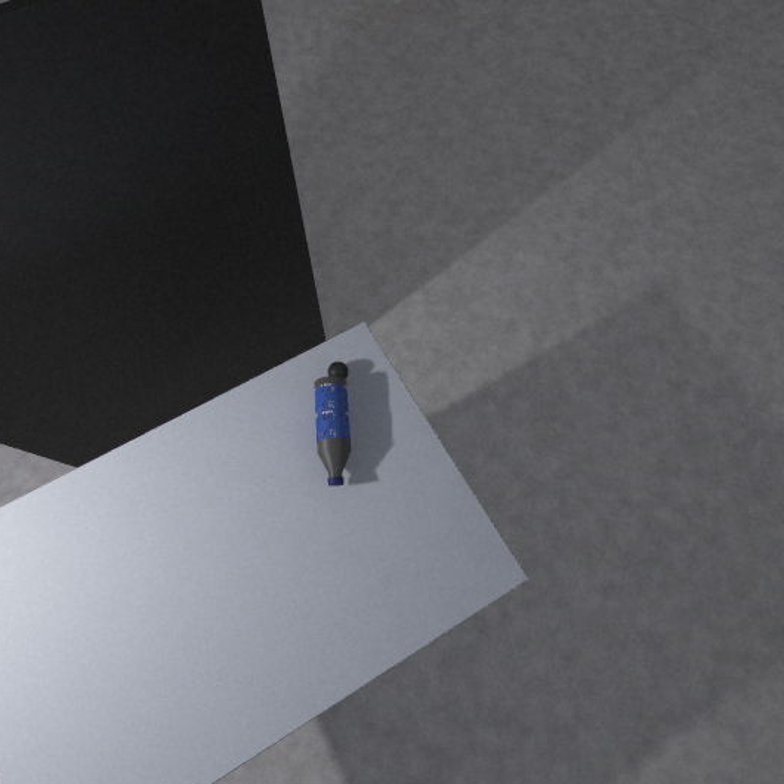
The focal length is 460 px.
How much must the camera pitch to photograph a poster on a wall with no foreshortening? 70 degrees.
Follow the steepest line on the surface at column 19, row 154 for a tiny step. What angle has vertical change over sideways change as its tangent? 90 degrees.
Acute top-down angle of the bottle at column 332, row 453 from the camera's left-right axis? 85 degrees.
